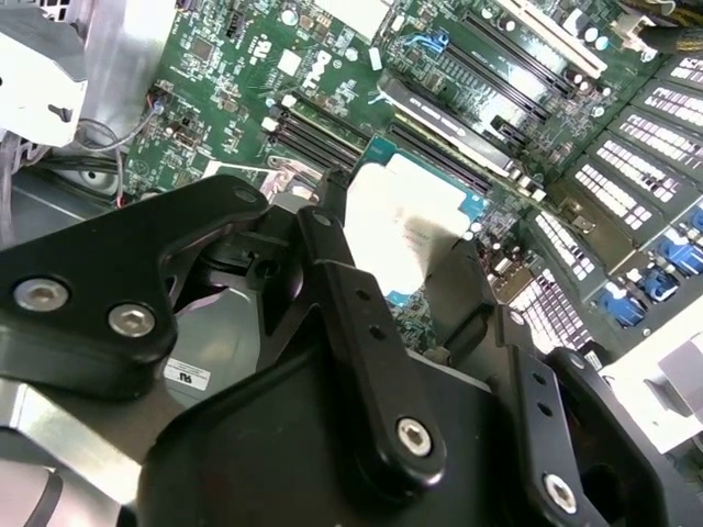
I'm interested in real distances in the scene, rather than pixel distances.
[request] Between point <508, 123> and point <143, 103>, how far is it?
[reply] Around 26.1 cm.
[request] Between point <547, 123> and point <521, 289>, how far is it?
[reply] Around 12.3 cm.
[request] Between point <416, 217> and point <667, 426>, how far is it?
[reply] Around 54.6 cm.
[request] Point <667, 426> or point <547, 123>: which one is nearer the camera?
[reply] Point <547, 123>, it seems.
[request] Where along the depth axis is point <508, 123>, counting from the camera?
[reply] 30.1 cm.
